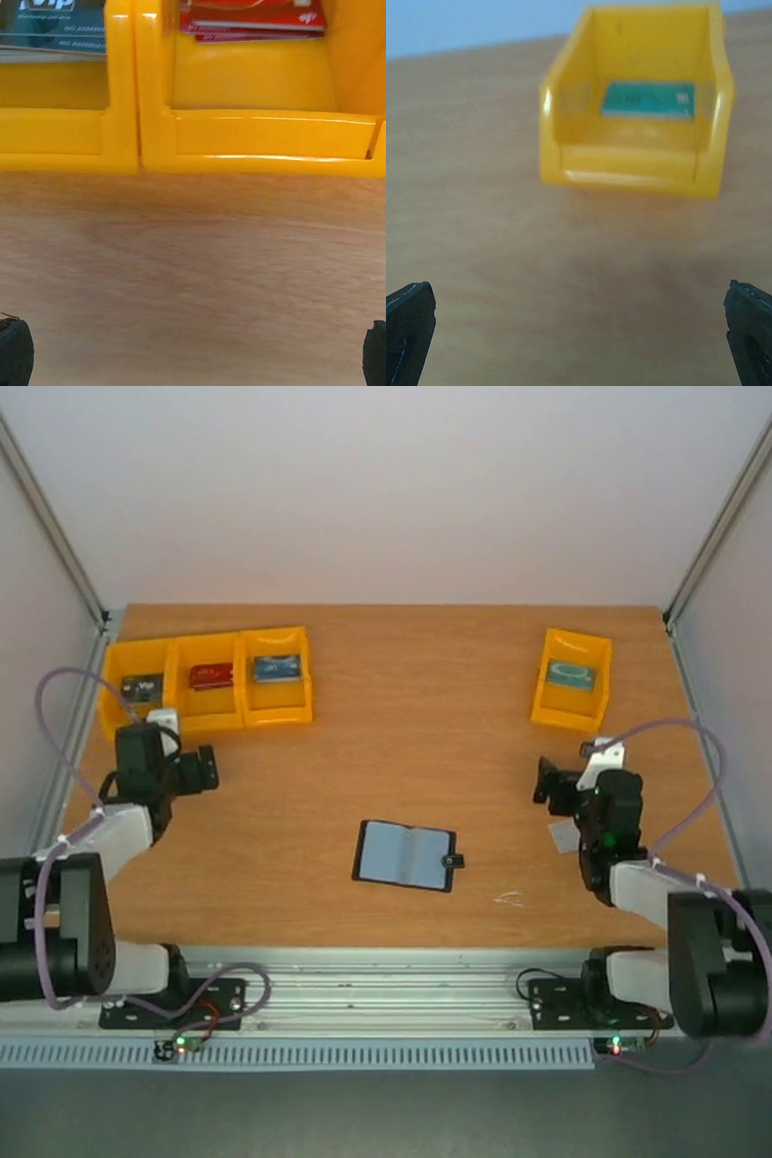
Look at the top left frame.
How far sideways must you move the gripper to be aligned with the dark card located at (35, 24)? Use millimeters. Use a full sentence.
The lateral shift required before the jaws line up with the dark card located at (35, 24) is 95 millimeters left.
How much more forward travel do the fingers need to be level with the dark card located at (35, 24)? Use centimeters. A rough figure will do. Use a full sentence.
Ignoring sideways offset, the dark card located at (35, 24) is ahead of the fingertips along the gripper's axis by 16 centimeters.
